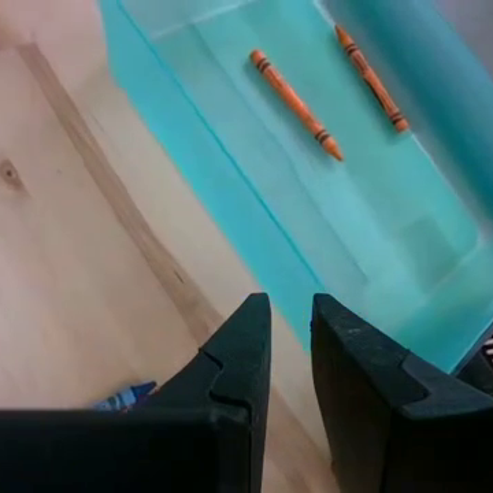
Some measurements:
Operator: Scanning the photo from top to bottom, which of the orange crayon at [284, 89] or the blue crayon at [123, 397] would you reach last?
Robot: The blue crayon.
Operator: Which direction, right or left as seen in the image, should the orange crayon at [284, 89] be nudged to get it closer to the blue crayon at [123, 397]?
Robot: Left.
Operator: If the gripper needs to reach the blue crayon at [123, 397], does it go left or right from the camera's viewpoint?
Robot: Left.
